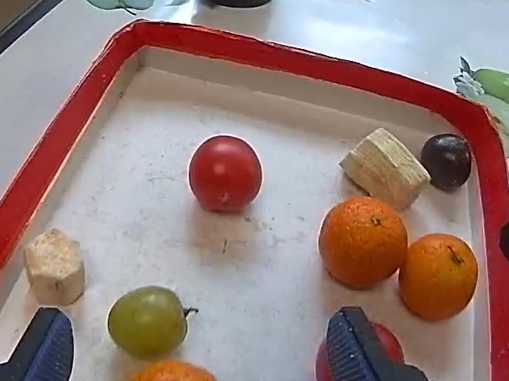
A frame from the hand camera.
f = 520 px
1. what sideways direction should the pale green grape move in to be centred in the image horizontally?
right
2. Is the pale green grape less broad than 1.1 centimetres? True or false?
false
